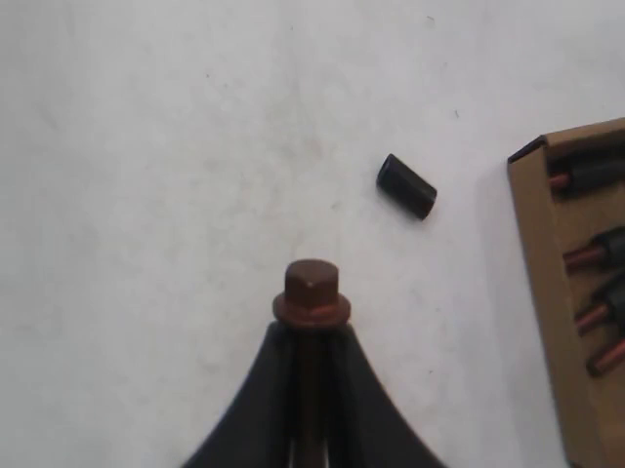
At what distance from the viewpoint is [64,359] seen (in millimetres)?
243

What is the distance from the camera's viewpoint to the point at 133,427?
0.795 feet

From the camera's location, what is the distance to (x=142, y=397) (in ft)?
0.802

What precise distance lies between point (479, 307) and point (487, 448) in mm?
76

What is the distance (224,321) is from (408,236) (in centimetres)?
11.1

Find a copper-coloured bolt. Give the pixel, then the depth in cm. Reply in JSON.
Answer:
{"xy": [310, 291], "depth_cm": 10.1}

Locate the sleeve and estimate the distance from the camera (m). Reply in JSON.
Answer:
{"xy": [406, 186], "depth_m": 0.258}

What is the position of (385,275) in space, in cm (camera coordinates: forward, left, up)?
(26.3, -4.1, -3.5)

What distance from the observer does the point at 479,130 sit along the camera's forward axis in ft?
0.919

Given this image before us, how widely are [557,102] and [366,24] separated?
0.405 feet

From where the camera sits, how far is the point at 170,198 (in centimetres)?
25.6

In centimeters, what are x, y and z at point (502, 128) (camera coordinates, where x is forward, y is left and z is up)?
(28.2, -11.3, 5.0)

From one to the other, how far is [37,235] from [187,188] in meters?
0.079

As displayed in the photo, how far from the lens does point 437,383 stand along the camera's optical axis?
0.858 feet

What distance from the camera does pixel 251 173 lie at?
0.860 ft

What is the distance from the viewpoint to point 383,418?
81 mm
